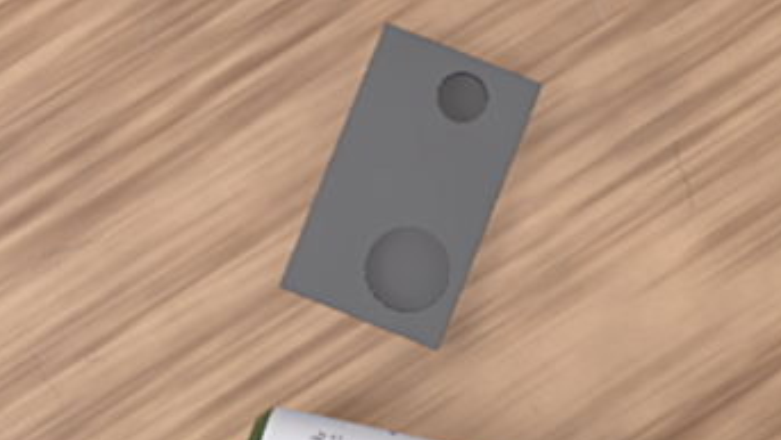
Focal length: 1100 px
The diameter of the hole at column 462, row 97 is 2.0 cm.
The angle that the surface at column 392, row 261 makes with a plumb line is 90°.
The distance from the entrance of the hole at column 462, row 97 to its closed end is 0.9 cm.
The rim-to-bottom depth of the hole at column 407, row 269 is 0.6 cm.
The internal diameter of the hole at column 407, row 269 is 3.2 cm.
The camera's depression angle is 89°.
